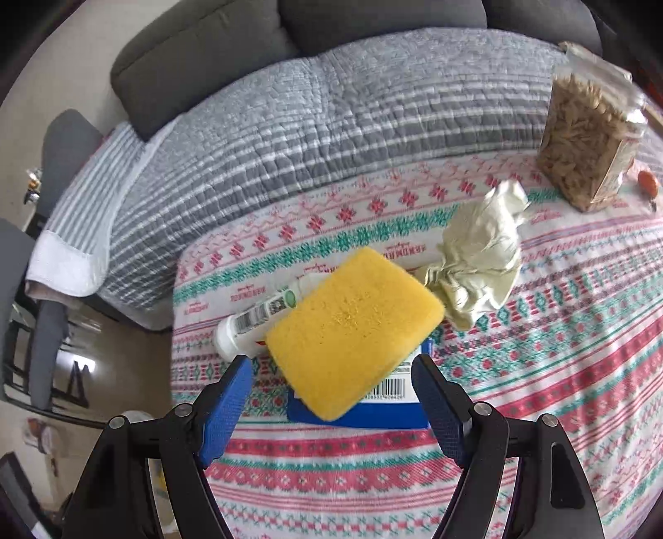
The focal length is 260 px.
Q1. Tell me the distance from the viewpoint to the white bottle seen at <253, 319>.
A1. approx. 6.8 in

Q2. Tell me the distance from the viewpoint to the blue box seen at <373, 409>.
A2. approx. 5.4 in

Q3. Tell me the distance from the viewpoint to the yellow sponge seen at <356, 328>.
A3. approx. 5.0 in

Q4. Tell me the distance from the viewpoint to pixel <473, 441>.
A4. approx. 2.4 in

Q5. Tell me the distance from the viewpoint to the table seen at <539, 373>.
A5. approx. 5.0 in

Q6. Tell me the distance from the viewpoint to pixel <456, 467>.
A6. approx. 4.9 in

